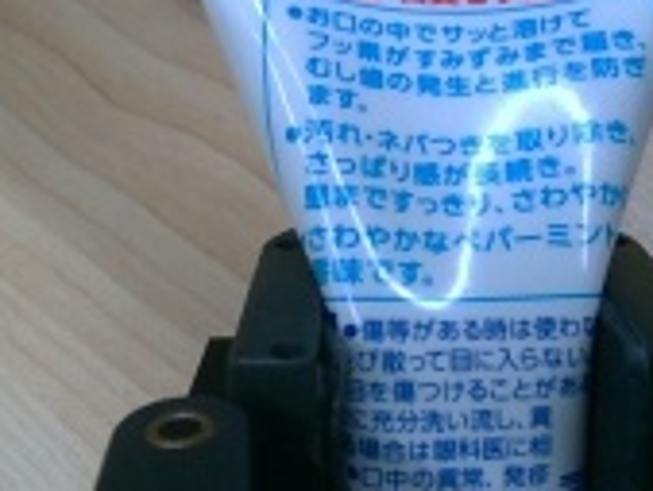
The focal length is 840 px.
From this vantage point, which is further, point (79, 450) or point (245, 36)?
point (79, 450)

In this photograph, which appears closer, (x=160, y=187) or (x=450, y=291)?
(x=450, y=291)

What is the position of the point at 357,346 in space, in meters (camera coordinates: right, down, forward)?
(0.003, 0.010, 0.081)

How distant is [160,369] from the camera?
0.553 feet

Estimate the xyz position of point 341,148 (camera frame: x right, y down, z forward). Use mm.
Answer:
(2, -9, 81)

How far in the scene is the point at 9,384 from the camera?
17.1 centimetres

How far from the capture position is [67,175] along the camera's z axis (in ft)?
0.602

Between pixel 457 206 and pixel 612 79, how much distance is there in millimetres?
19

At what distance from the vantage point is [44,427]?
16.8 cm

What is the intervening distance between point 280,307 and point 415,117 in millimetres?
22

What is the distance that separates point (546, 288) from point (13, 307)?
0.421ft

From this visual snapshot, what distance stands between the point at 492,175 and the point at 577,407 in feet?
0.081

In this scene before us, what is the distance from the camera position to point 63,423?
0.550 ft

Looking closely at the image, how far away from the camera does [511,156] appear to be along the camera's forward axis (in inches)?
3.12

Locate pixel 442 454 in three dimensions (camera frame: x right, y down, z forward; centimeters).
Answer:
(1.1, 2.0, 8.1)

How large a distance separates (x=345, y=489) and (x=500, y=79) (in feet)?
0.140

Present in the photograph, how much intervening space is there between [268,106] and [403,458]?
3.7 cm

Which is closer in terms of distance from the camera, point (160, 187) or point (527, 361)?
point (527, 361)

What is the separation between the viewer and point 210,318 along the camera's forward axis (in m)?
0.170

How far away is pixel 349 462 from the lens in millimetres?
83

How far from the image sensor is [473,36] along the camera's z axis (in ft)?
0.260
